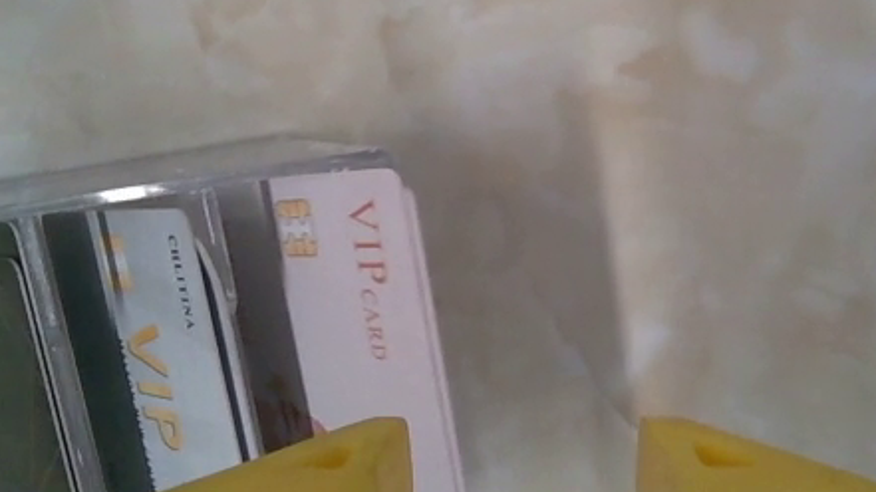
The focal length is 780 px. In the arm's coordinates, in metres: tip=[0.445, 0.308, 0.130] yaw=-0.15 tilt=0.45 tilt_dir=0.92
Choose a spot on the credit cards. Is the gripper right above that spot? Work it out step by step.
Credit cards: pixel (362, 310)
Going straight down, the gripper lands at: (421, 270)
Error right in the picture ≈ -0.017 m
Error up in the picture ≈ 0.005 m, after correcting for the viewing angle (in raw pixels, the point is below the landing spot)
Picture right, in the arm's axes = (cos(yaw), sin(yaw)) = (cos(-0.15), sin(-0.15)) = (0.989, -0.149)
Picture up, in the arm's axes = (-sin(yaw), cos(yaw)) = (0.149, 0.989)
Move = error right · picture right + error up · picture up = -0.017 · (0.989, -0.149) + 0.005 · (0.149, 0.989) = (-0.016, 0.007) m
Goal = tip + move = (0.445, 0.308) + (-0.016, 0.007) = (0.429, 0.315) m
Distance to move = √((-0.016)² + 0.007²) = 0.017 m
Lined up (within 0.02 m)? 0.017 < 0.02, so yes
